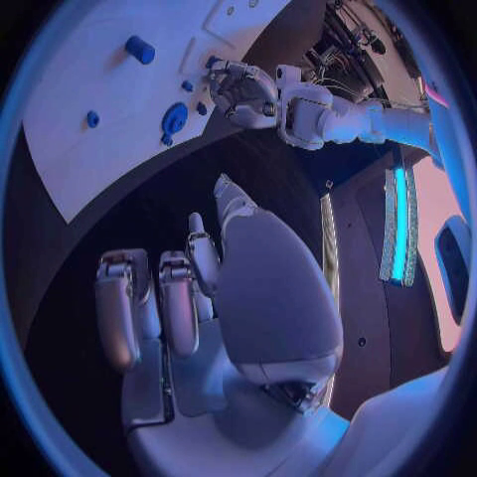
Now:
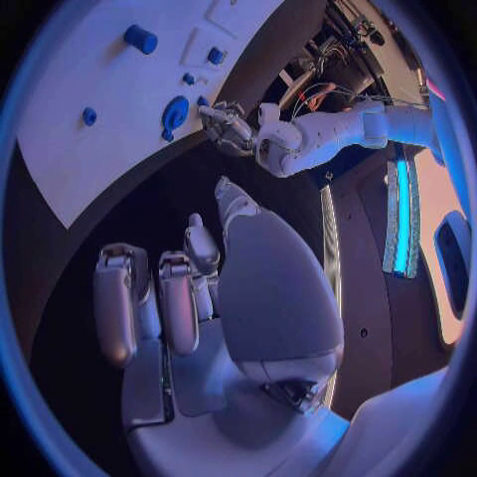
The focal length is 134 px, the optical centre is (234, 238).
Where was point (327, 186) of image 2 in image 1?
[327, 195]
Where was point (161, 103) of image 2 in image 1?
[161, 109]
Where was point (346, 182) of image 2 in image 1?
[345, 191]
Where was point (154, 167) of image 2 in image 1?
[154, 169]
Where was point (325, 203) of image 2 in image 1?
[325, 211]
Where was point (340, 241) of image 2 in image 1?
[339, 250]
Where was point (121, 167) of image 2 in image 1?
[122, 167]
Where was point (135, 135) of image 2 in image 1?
[136, 138]
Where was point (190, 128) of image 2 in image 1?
[189, 134]
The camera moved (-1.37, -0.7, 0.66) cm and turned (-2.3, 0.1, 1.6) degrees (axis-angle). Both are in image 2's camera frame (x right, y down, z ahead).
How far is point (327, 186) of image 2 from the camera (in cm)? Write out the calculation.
Match in image 1: (327, 195)
Lens distortion: too large to triangulate
Estimated depth ≈ 232.0 cm
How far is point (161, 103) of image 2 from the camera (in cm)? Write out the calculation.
Match in image 1: (161, 109)
Lens distortion: too large to triangulate
Estimated depth ≈ 16.2 cm
